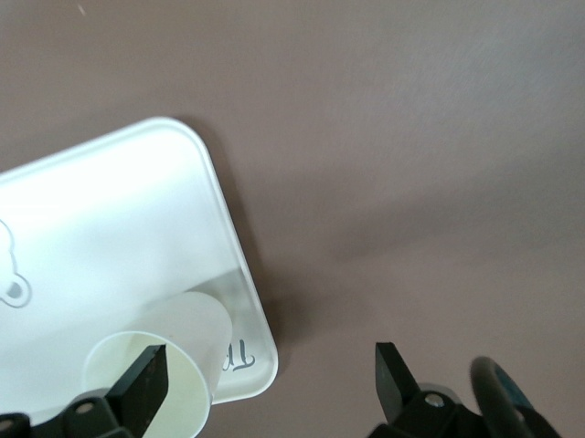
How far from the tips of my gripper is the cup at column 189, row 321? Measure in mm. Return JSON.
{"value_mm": 82}

